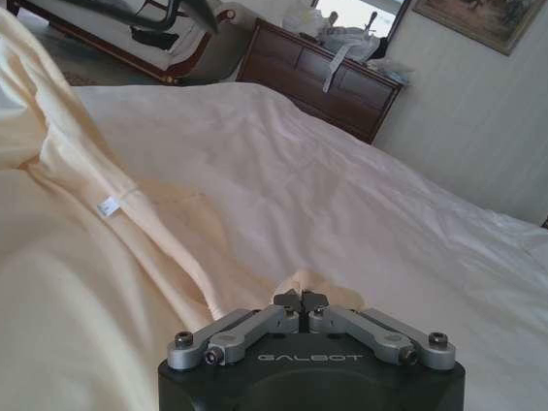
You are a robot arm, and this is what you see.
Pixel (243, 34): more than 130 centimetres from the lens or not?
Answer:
yep
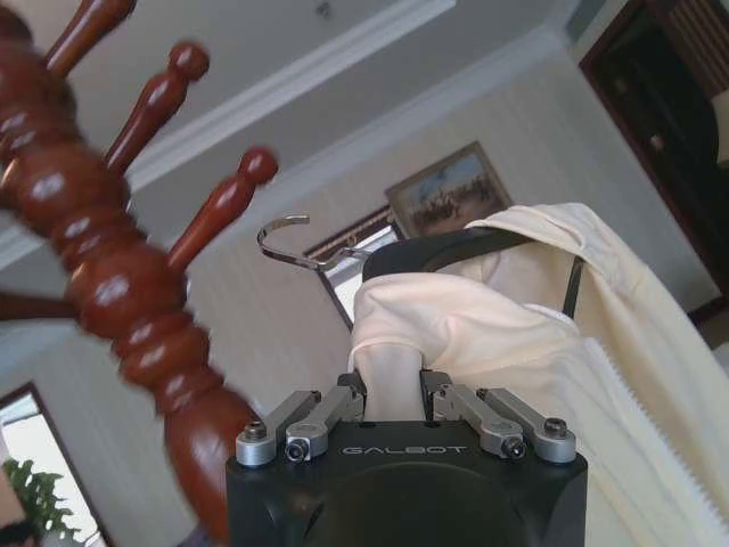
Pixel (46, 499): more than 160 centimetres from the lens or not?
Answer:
yep
